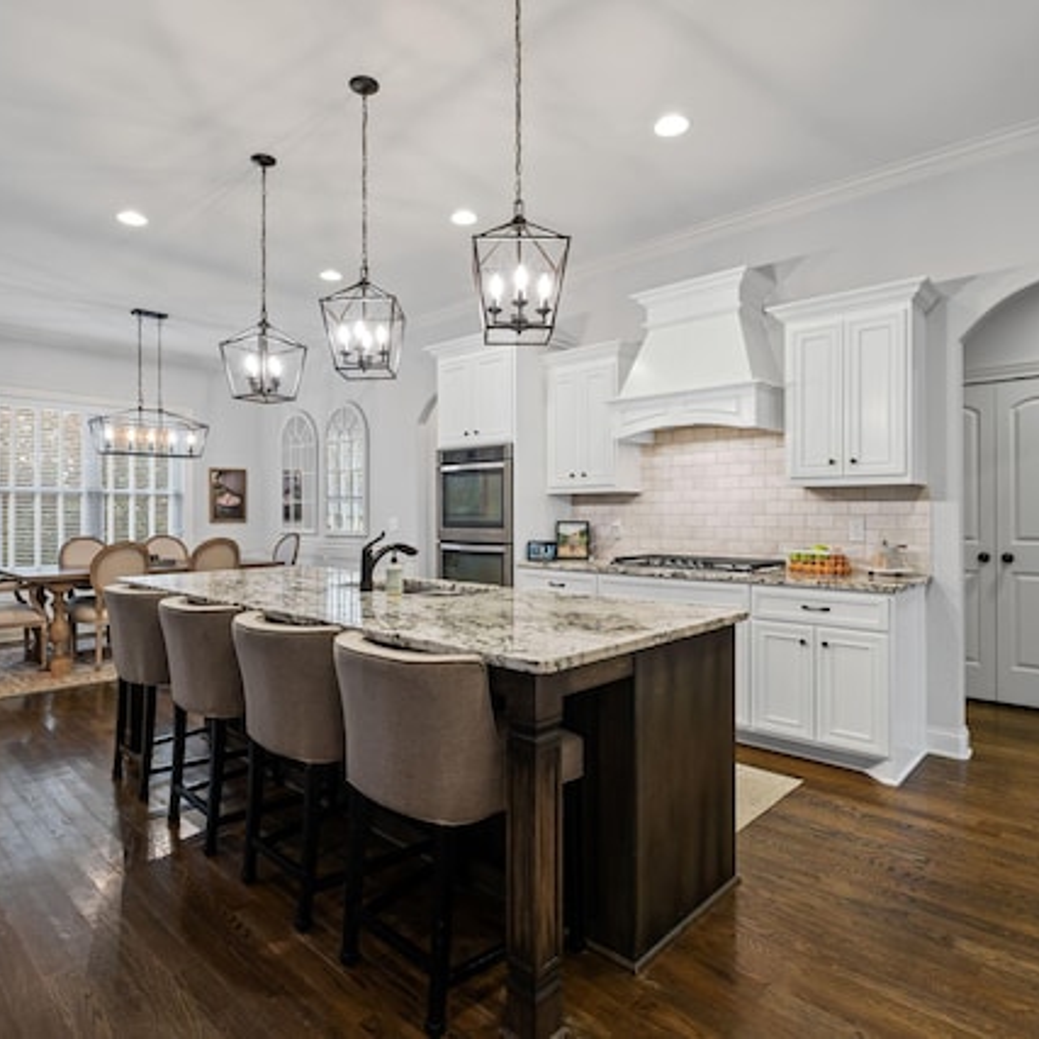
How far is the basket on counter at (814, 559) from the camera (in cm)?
398.6
